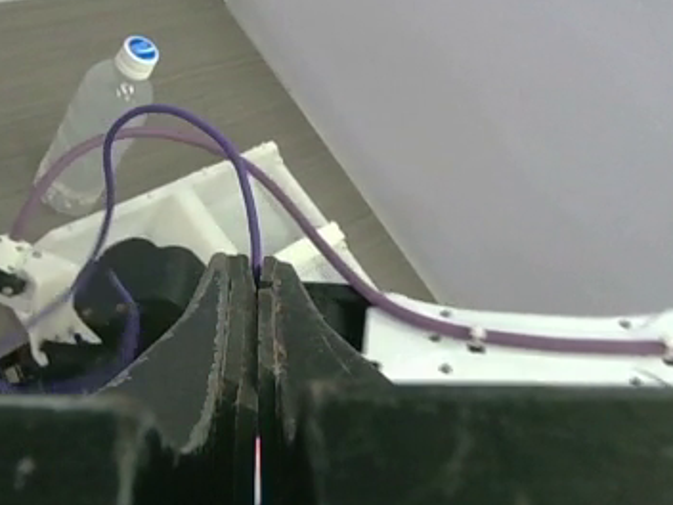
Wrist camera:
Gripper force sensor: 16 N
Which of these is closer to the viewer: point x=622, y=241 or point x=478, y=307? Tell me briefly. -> Pretty sure it's point x=622, y=241.
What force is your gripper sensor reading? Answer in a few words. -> 16 N
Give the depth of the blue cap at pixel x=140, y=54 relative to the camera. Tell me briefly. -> 58.6 cm.
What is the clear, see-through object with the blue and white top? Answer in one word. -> Bottle
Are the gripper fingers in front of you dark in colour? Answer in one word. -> Yes
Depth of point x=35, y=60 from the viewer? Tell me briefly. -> Somewhere near 78.6 cm.
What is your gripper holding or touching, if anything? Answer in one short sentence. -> The gripper is holding a blue-purple cable between its fingers.
